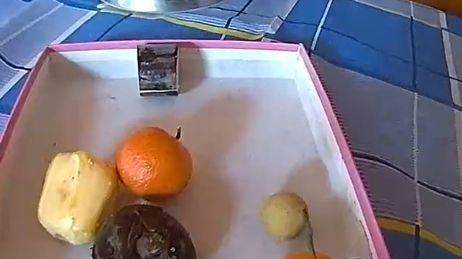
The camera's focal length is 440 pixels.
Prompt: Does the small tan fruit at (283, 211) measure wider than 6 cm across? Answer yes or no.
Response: no

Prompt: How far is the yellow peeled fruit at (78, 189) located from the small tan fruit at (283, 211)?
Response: 9.9 cm

